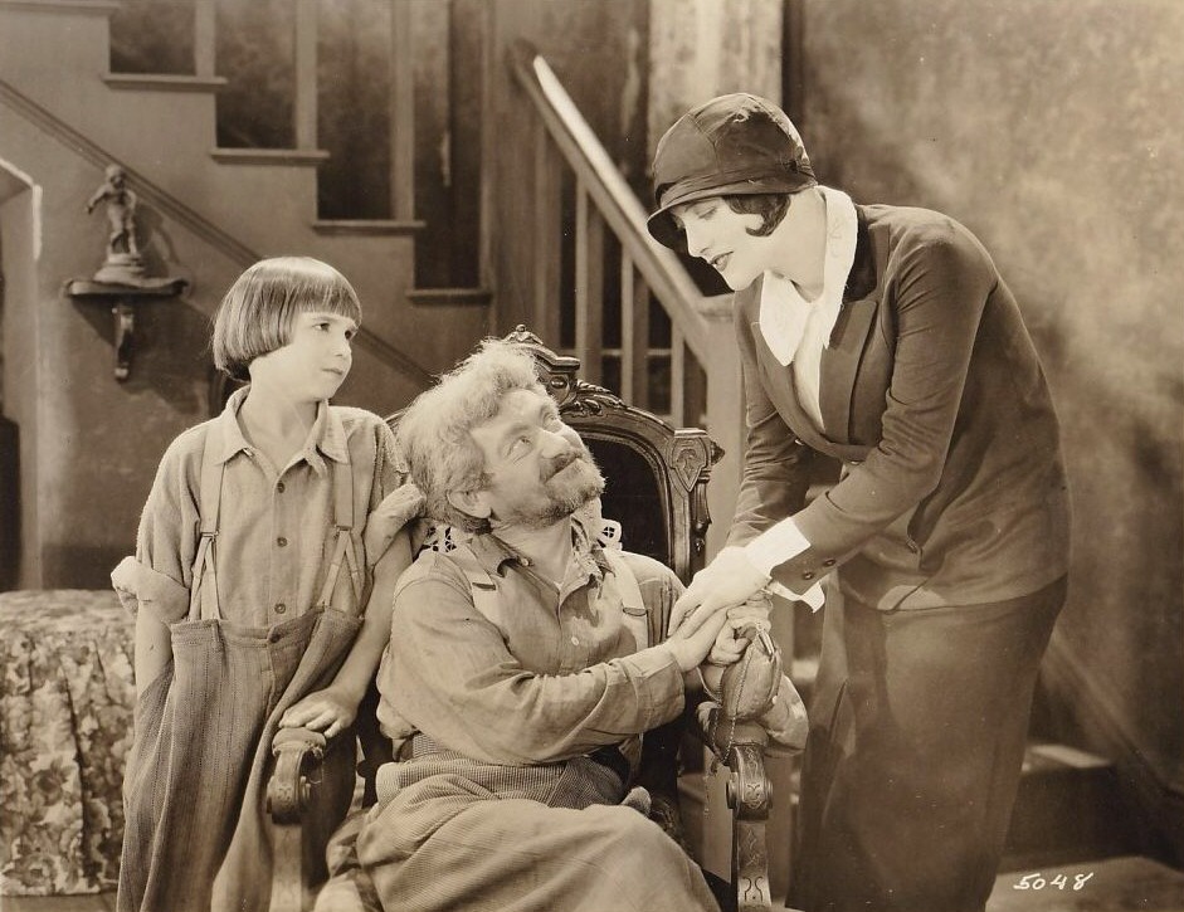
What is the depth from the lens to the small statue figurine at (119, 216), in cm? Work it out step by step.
Opposite edges: (108, 165), (121, 283)
Physical span across the view ≈ 22.4 cm
Span in the image = √((121 - 108)² + (283 - 165)²) = 119 px
Focal length ≈ 1250 px
Distance from the camera = focal length · physical span / span in the image = 1250 · 22.4 / 119 = 235.3 cm
